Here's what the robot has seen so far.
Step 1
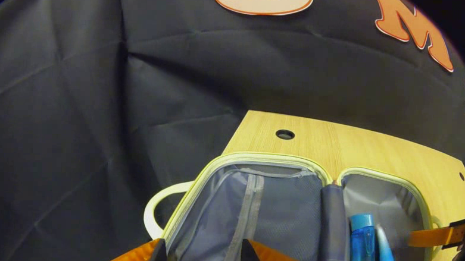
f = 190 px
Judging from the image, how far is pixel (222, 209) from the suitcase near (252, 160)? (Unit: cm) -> 12.5 centimetres
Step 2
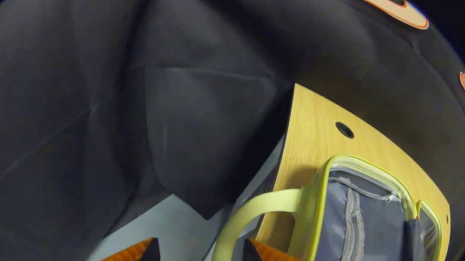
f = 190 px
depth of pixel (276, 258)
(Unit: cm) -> 9.6 centimetres
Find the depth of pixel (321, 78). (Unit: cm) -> 48.6 centimetres
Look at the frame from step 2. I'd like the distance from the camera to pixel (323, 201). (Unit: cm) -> 13.7 centimetres
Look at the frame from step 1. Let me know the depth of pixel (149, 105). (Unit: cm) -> 65.6 centimetres
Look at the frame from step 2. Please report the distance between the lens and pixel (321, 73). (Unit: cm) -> 47.3 centimetres
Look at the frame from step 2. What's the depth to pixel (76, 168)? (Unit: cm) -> 31.2 centimetres
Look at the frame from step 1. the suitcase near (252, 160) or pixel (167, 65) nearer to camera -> the suitcase near (252, 160)
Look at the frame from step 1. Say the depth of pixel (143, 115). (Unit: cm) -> 65.4 centimetres
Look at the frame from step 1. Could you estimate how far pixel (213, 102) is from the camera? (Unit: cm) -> 71.2 centimetres
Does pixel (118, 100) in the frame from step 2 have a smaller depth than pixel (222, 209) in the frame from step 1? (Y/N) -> N
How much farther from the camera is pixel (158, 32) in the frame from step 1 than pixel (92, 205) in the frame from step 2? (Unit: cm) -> 16.1 centimetres
